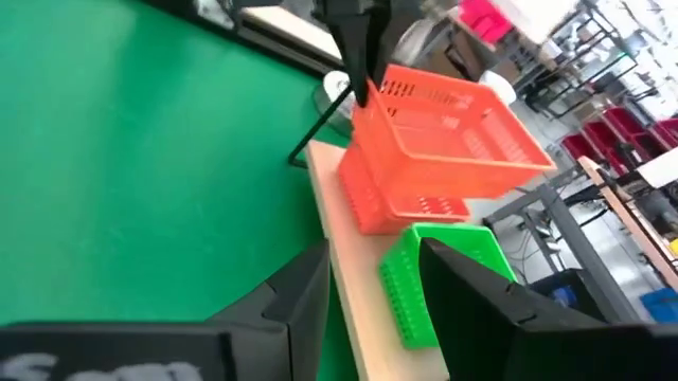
If air were blown at the green basket seen at [469, 238] from the outside inward toward the photo's middle, which way would the green basket seen at [469, 238] be pushed, right or left?
=> left
Swinging the camera to the right, is the orange basket seen at [448, 144] lost from view earlier or later than the middle of the current shot?
=> later
With 12 o'clock as straight ahead, which is closer to the direction of the orange basket seen at [448, 144] for a viewer at the camera looking where it looks: 9 o'clock or 3 o'clock?
=> 3 o'clock
